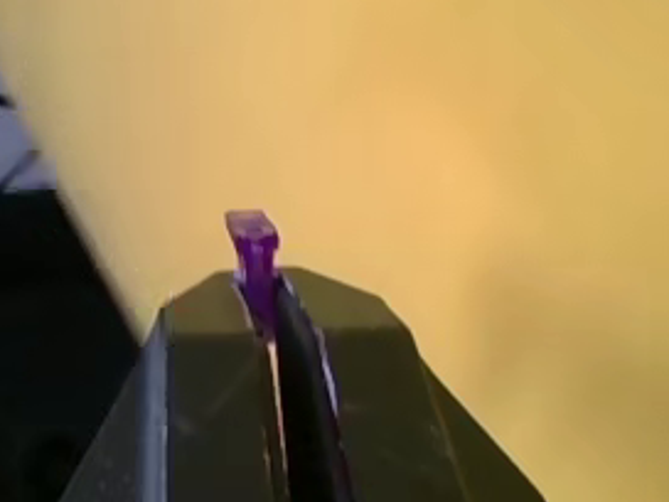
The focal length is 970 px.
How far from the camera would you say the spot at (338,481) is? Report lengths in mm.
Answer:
68
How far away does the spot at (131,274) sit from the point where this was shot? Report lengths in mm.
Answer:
197
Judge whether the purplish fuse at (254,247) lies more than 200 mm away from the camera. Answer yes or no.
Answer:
No
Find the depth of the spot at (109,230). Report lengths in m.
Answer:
0.205
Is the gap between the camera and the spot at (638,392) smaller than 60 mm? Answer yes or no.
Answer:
No
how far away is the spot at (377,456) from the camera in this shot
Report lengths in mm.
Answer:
69
